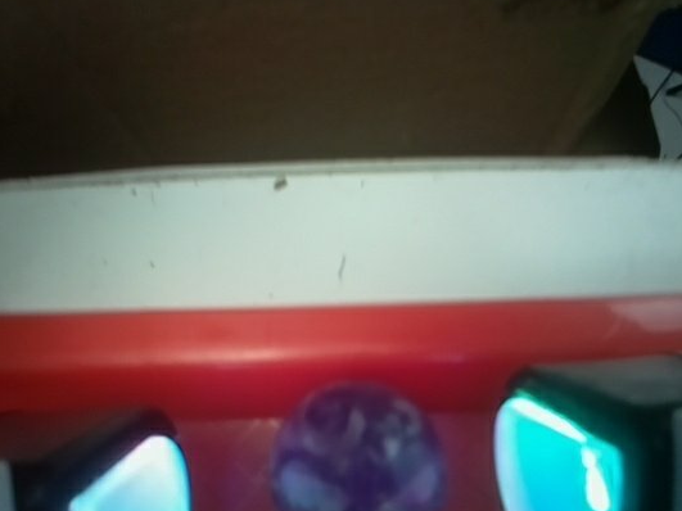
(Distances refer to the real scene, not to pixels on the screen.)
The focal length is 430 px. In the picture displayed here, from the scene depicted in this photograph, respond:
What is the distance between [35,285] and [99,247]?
0.02m

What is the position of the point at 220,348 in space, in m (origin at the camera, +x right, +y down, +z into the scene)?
(-0.020, 0.016, 0.070)

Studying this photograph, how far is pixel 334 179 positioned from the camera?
0.347ft

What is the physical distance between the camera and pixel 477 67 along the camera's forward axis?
0.14 metres

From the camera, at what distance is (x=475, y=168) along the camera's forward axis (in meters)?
0.11

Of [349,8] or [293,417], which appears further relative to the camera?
[349,8]

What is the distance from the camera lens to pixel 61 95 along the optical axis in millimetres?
125

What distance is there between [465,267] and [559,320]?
0.092ft

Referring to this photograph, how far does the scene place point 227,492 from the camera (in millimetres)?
74

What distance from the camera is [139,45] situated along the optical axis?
11.8 cm

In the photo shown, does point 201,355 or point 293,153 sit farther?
point 293,153

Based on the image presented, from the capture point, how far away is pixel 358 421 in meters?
0.06

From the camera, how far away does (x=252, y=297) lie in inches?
3.70

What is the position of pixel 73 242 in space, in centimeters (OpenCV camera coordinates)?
(-6.4, -0.3, 10.0)

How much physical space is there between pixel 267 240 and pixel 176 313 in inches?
1.26

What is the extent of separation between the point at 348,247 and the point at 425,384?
0.124 ft

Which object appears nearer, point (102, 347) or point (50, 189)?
point (102, 347)

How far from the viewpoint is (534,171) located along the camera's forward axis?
0.11 meters

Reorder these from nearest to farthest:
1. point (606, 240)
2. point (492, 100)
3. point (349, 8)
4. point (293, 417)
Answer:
point (293, 417)
point (606, 240)
point (349, 8)
point (492, 100)

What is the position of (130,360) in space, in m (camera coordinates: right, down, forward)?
(-0.036, 0.018, 0.070)

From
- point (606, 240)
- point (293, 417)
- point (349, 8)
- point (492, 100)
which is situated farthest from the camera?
point (492, 100)

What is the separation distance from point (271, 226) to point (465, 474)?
0.219ft

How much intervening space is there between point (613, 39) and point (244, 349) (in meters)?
0.16
